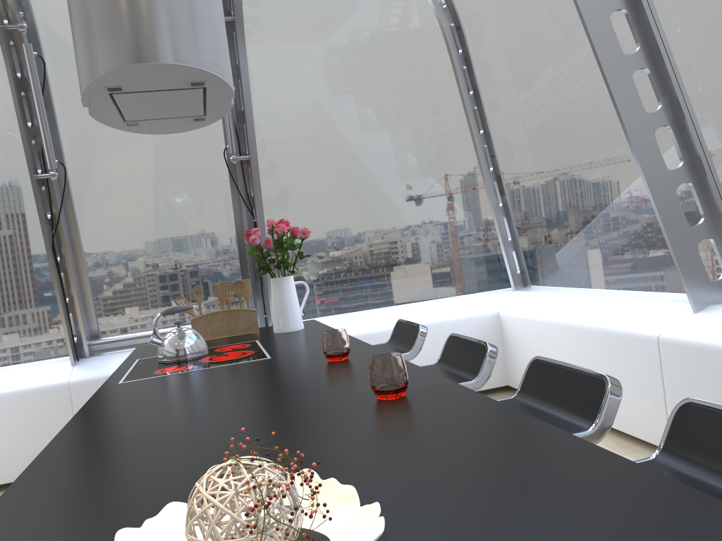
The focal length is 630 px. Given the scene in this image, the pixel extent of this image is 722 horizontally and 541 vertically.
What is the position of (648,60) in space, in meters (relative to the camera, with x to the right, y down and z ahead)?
(1.38, -1.01, 3.00)

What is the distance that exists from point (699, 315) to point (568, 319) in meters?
0.90

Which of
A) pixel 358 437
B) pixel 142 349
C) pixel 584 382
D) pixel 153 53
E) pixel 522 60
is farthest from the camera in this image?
pixel 522 60

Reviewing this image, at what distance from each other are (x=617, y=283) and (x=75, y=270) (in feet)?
12.0

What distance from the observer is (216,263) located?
15.2 ft

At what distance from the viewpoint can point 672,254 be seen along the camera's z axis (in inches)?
120

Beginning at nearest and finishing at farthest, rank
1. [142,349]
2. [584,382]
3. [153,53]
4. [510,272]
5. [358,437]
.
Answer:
[358,437], [584,382], [153,53], [142,349], [510,272]

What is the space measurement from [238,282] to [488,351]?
1.72 m

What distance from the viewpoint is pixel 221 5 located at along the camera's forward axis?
8.23ft

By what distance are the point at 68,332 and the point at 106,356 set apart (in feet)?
1.04

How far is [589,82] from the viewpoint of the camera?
11.6 ft

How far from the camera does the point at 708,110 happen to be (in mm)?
2869

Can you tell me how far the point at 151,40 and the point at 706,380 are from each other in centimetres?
264

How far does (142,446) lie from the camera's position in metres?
1.38

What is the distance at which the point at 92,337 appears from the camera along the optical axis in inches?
178

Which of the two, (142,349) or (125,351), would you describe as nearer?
(142,349)

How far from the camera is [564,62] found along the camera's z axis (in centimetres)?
367

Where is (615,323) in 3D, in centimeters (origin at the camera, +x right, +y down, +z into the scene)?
(139, 29, 342)

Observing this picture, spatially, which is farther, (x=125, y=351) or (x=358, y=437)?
(x=125, y=351)

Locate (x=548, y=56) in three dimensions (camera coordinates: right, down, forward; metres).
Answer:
(1.14, -1.29, 3.78)

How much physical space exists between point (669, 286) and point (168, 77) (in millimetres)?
2963

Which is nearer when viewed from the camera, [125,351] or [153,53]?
[153,53]

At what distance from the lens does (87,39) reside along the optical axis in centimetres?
219
